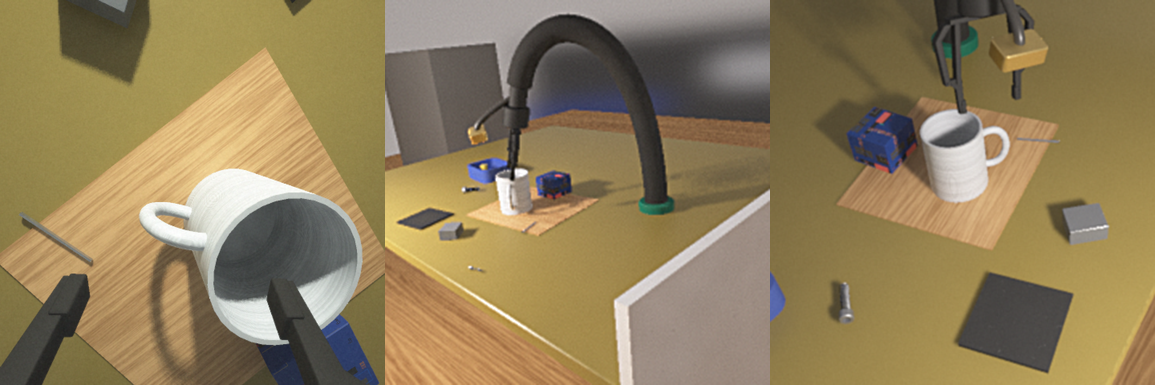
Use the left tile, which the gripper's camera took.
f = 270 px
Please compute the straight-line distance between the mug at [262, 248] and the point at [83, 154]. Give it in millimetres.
169 mm
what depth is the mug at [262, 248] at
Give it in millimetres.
238 mm
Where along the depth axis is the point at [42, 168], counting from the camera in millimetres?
207 mm
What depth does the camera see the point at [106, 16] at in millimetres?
189 mm
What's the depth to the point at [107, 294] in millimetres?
232 mm
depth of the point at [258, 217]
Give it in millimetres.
235 mm
